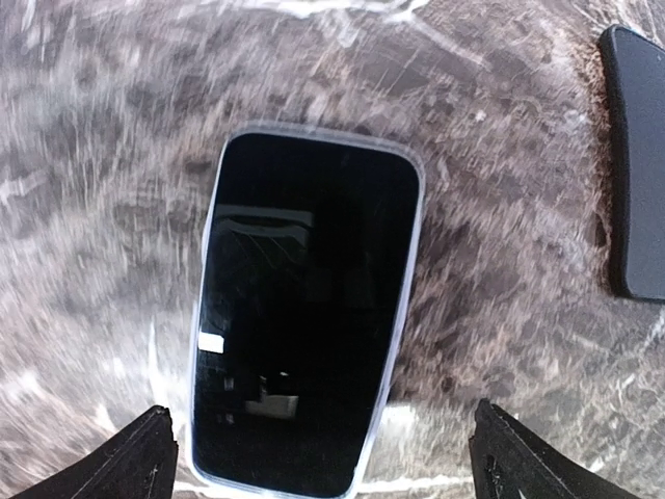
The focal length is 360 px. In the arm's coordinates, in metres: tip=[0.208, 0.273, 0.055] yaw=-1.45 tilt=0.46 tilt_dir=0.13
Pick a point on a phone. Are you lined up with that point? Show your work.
Phone: at (313, 226)
Going straight down, the gripper lands at: (325, 383)
Error right in the picture: about -0.005 m
Error up in the picture: about 0.062 m
Picture right, in the arm's axes = (cos(yaw), sin(yaw)) = (cos(-1.45), sin(-1.45)) = (0.121, -0.993)
Picture up, in the arm's axes = (-sin(yaw), cos(yaw)) = (0.993, 0.121)
Move = error right * picture right + error up * picture up = -0.005 * (0.121, -0.993) + 0.062 * (0.993, 0.121) = (0.061, 0.012) m
Goal = tip + move = (0.208, 0.273) + (0.061, 0.012) = (0.269, 0.285) m
Distance to move = sqrt(0.061^2 + 0.012^2) = 0.062 m
Lined up (within 0.02 m)? 0.062 >= 0.02, so no
